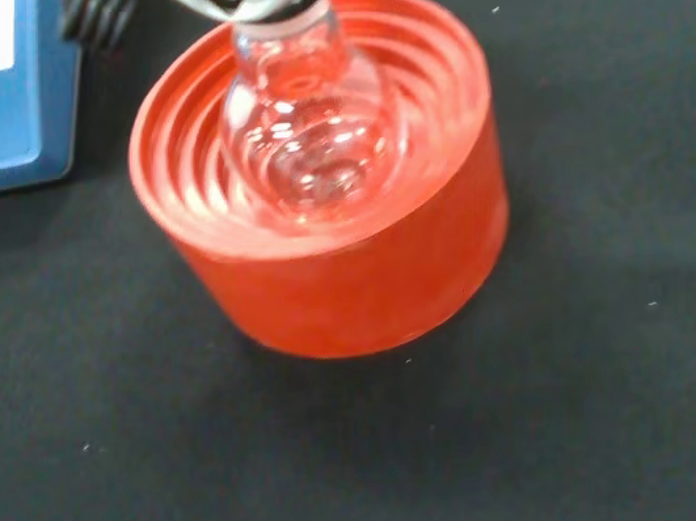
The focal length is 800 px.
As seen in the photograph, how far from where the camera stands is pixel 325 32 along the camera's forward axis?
185 millimetres

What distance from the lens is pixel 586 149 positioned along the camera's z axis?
23.5cm

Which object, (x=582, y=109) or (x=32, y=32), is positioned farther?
(x=32, y=32)

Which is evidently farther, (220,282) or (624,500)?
(220,282)

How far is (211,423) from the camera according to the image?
214 mm

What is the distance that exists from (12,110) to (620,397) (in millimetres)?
205

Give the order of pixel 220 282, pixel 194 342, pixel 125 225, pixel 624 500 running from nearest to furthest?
1. pixel 624 500
2. pixel 220 282
3. pixel 194 342
4. pixel 125 225

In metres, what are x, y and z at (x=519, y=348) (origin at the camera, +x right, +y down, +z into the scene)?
(0.044, 0.023, 0.204)

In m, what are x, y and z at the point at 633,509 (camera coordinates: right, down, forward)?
(0.063, 0.055, 0.176)

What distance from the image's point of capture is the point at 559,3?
274 mm

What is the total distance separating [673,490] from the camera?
177 millimetres

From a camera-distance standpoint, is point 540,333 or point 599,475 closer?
point 599,475

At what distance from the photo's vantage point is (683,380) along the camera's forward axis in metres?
0.190

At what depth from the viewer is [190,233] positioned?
0.190 metres

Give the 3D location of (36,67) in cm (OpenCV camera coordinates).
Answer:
(-10.1, -6.3, 26.6)

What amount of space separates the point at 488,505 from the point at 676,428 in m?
0.047

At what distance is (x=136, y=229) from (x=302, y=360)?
3.10 inches

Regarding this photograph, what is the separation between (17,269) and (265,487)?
118 mm

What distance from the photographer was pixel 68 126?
0.898 feet

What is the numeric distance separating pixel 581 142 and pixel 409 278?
81mm

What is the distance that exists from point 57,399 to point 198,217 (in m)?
0.073

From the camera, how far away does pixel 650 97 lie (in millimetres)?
241

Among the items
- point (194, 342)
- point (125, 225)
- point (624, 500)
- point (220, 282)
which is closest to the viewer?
point (624, 500)
